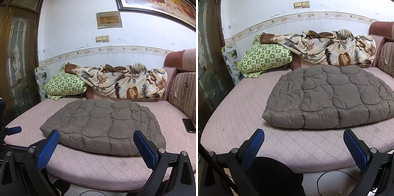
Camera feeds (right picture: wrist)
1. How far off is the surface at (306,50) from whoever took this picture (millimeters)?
Roughly 730 millimeters.
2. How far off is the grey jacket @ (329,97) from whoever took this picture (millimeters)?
Roughly 273 millimeters.
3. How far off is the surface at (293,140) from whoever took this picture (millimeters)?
Roughly 278 millimeters.
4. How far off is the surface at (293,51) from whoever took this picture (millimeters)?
Roughly 720 millimeters.
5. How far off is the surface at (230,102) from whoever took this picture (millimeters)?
Roughly 556 millimeters.
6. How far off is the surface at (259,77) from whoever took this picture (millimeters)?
Roughly 792 millimeters.
